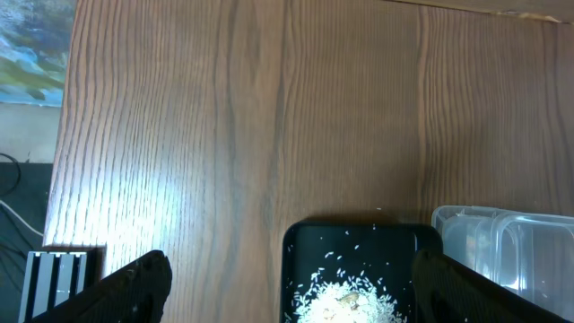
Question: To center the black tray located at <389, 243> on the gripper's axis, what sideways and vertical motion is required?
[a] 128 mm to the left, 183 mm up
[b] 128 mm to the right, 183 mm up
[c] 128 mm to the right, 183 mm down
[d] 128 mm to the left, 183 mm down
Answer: c

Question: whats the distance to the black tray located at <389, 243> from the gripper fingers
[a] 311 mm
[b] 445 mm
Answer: a

